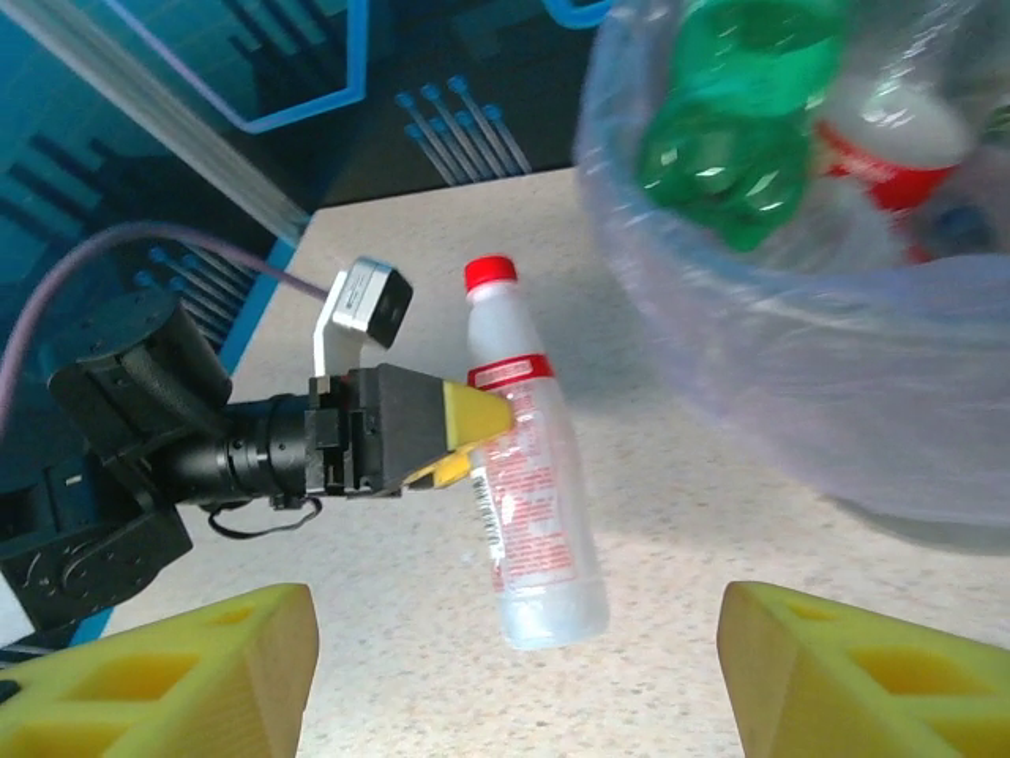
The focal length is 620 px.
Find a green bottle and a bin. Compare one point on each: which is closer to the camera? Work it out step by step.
Green bottle: pixel (742, 95), depth ≈ 21.5 cm
Bin: pixel (884, 395), depth ≈ 14.5 cm
Compare the depths: 14.5 < 21.5
Answer: bin
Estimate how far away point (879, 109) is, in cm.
22.7
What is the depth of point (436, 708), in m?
0.455
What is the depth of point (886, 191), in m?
0.235
